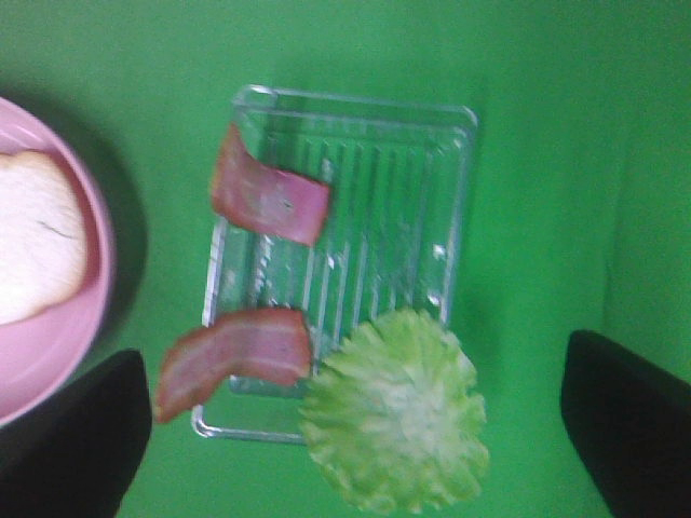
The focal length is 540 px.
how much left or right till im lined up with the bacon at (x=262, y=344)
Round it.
5 cm left
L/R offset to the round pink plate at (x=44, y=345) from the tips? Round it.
18 cm left
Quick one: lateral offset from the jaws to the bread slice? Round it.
17 cm left
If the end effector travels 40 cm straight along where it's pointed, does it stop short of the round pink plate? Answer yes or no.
No
